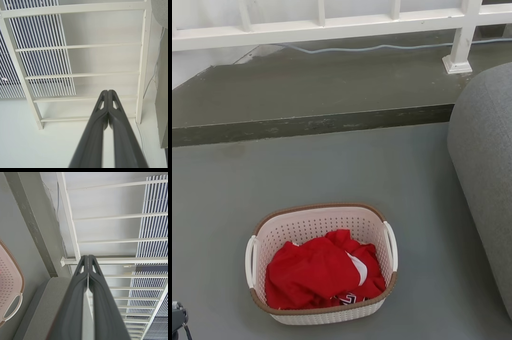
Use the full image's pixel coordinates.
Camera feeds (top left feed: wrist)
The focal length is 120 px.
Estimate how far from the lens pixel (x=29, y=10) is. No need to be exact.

Approximately 0.74 metres.

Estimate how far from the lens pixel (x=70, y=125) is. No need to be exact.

Approximately 1.07 metres.

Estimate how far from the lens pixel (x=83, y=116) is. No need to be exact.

Approximately 1.04 metres.

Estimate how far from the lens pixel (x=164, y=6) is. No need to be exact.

Approximately 0.27 metres.

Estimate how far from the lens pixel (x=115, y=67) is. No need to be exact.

Approximately 1.04 metres.

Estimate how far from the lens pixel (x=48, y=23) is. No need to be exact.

Approximately 0.77 metres.

